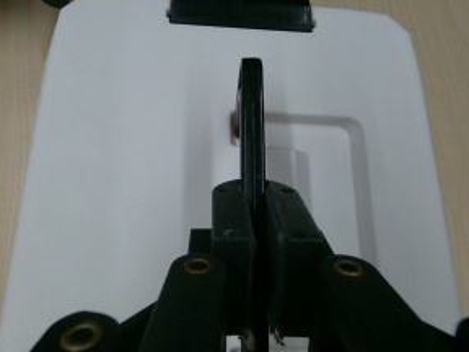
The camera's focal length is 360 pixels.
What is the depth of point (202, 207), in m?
0.13
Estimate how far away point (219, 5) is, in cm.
16.4
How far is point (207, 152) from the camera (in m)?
0.14
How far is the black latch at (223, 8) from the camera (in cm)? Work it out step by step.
True size: about 6.6 cm
Endpoints: (170, 5), (311, 15)
Size in the image = sqrt((311 - 170)^2 + (15 - 5)^2) = 141 px
Depth = focal length * true size / size in the image = 360 * 6.6 / 141 = 16.9 cm
